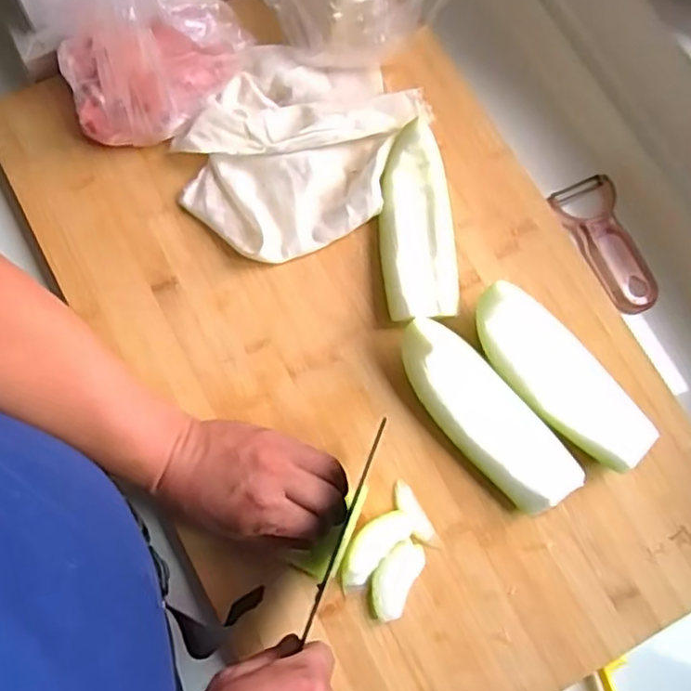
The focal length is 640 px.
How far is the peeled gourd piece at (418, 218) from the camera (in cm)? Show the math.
Opposite edges: (420, 114), (440, 317)
Actual span ≈ 16.7 cm
Apparent span = sqrt((440 - 420)^2 + (317 - 114)^2) = 204 px
Depth = focal length * actual span / apparent span = 640 * 16.7 / 204 = 52.4 cm
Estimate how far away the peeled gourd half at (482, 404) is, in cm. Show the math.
Opposite edges: (404, 330), (563, 500)
Actual span ≈ 17.8 cm
Apparent span = sqrt((563 - 404)^2 + (500 - 330)^2) = 233 px
Depth = focal length * actual span / apparent span = 640 * 17.8 / 233 = 48.9 cm
